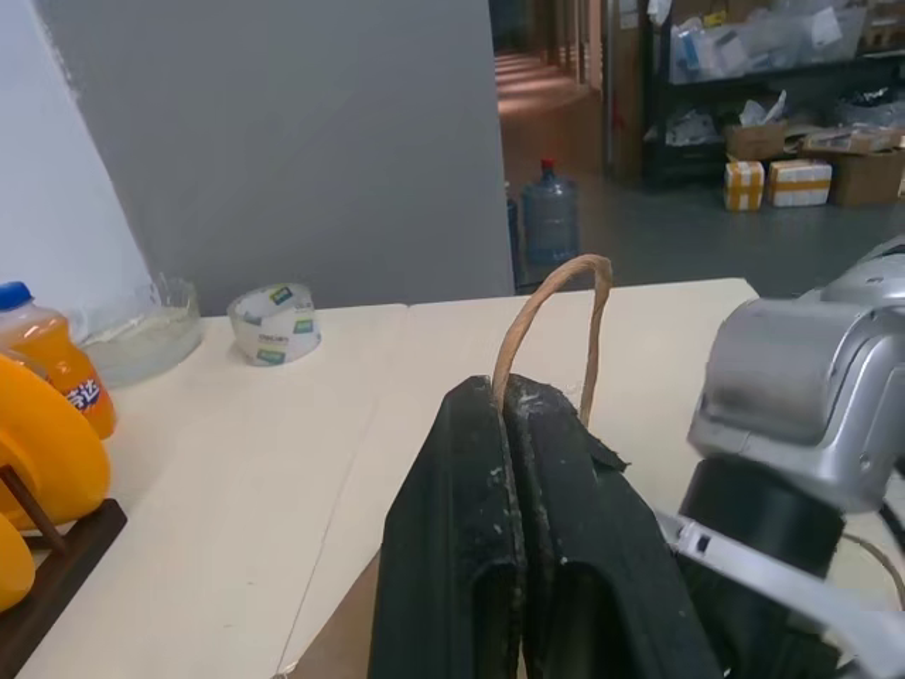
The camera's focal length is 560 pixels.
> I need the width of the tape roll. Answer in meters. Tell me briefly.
Around 0.084 m across.
